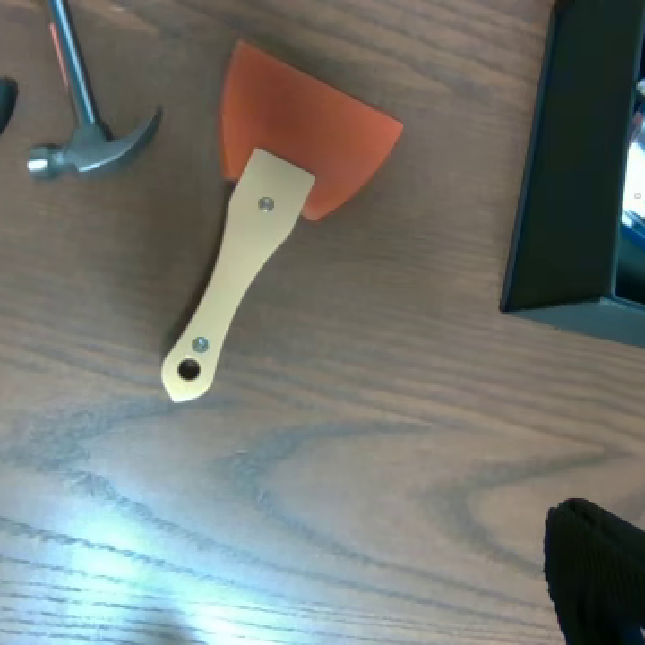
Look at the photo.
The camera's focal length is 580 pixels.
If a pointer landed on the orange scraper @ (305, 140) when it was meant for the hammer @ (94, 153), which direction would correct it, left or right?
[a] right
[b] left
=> b
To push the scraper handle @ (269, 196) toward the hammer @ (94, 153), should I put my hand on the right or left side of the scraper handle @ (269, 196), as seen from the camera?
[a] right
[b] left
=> a
